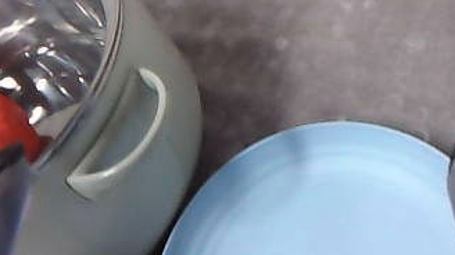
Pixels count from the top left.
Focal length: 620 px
From the camera's view, is it false that the lid @ (14, 17) is to the right of the gripper?
A) yes B) no
Answer: A
Which way does the plate @ (319, 239) travel if it's shoved outward, away from the photo's middle, left or right?
A) right B) left
Answer: A
Would the centre of the photo get closer to the plate @ (319, 239) if the plate @ (319, 239) were nudged slightly rightward?
A) yes B) no
Answer: B
